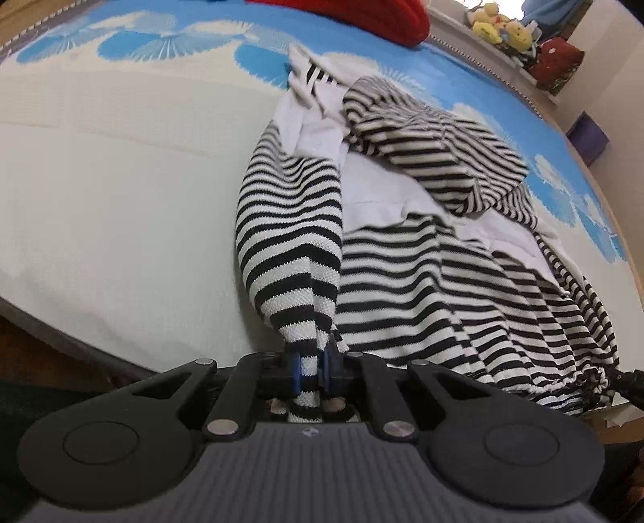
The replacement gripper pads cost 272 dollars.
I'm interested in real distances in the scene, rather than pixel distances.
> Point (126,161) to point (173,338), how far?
Around 19.5 cm, point to point.
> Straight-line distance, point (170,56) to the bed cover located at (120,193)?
Around 32.1 cm.
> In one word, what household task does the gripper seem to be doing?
Folding
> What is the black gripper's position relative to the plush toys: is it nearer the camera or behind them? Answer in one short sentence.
The gripper is nearer the camera than the plush toys.
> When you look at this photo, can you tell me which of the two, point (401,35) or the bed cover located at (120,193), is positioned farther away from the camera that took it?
Point (401,35) is the more distant one.
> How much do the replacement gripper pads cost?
272 dollars
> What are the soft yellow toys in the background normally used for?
Playing or cuddling
